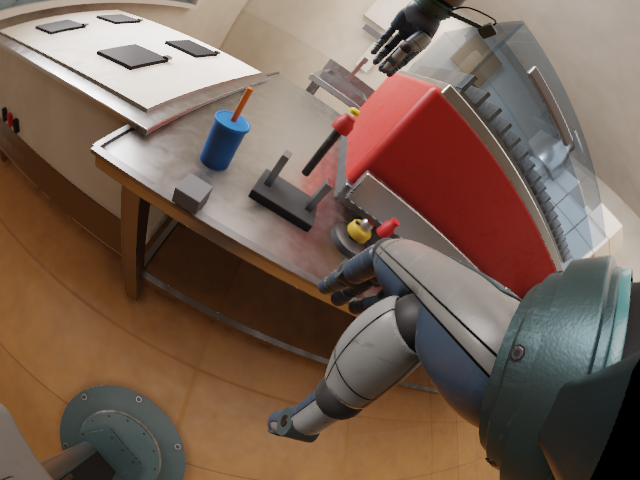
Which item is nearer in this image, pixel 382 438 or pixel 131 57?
pixel 131 57

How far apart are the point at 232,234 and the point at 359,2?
13.573ft

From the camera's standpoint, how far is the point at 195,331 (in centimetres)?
104.3

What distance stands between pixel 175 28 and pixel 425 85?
120.22 inches

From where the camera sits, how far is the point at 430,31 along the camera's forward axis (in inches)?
10.50

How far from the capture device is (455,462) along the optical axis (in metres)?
1.32

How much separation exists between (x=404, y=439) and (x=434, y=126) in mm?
1861

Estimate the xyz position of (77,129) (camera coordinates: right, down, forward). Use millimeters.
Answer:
(-779, -355, 469)

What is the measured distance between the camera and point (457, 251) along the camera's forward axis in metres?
0.89

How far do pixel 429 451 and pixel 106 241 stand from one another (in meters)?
2.45

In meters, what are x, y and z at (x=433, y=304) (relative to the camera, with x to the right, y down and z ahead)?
(0.034, 0.019, 0.067)

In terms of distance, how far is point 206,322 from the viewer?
1.11 meters

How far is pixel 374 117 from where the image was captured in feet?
3.09

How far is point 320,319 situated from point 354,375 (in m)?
1.55

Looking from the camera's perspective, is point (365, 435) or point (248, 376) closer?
point (248, 376)

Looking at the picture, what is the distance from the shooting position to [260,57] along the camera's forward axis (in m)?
3.22

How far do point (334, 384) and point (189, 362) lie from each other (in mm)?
1158

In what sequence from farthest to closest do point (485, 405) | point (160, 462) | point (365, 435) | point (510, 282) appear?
point (365, 435)
point (510, 282)
point (160, 462)
point (485, 405)

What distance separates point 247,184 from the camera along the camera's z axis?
619 mm

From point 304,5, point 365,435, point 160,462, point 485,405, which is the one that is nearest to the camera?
point 485,405

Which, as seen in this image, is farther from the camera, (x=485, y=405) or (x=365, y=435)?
(x=365, y=435)

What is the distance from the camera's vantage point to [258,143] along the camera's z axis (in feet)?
2.55

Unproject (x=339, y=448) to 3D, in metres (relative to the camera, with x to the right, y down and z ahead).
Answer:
(0.108, 1.155, 1.038)
